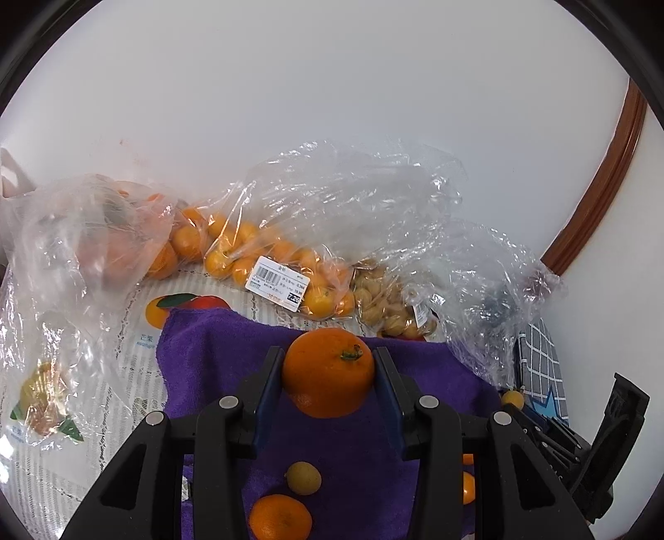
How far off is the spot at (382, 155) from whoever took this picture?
19.9 centimetres
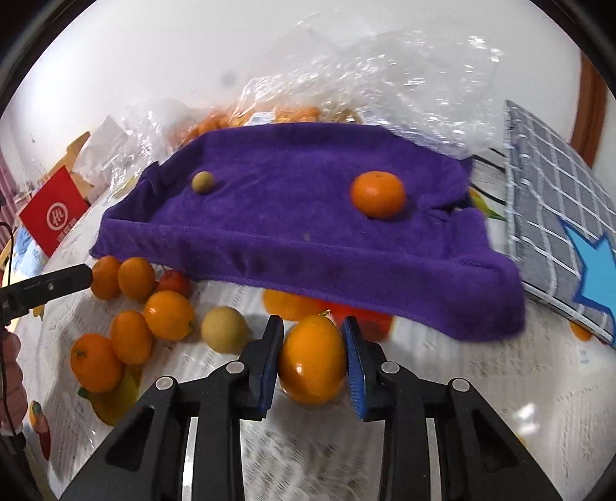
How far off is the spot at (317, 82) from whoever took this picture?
30.7 centimetres
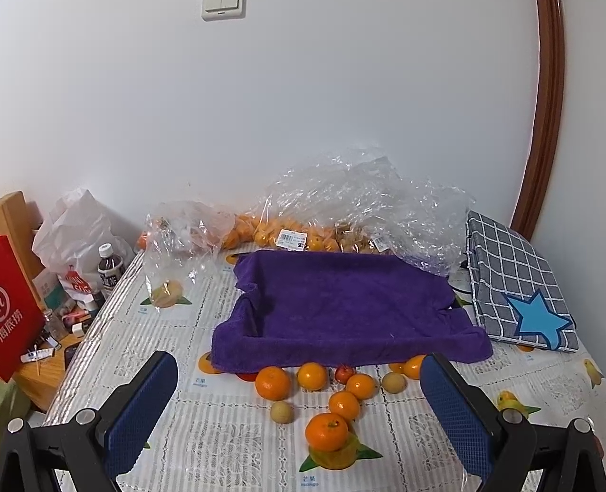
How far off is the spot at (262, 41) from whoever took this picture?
49.0 centimetres
